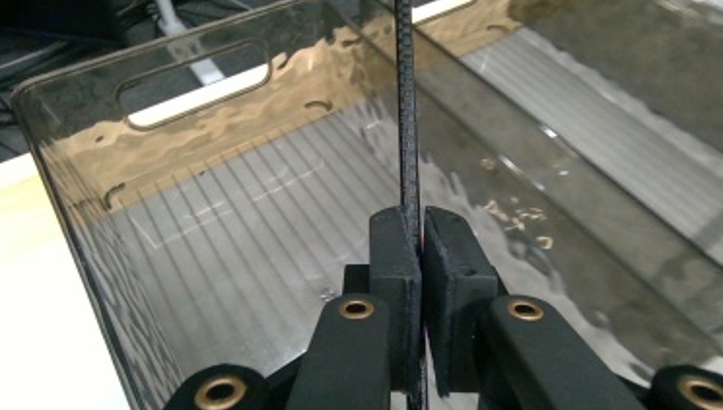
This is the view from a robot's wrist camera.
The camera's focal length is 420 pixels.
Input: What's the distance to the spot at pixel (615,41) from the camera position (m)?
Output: 0.294 m
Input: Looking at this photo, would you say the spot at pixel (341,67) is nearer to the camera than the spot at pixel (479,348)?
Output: no
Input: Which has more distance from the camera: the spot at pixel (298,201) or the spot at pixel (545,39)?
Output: the spot at pixel (545,39)
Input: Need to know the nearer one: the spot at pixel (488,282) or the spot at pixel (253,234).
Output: the spot at pixel (488,282)
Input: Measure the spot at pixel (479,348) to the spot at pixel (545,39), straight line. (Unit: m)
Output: 0.341 m
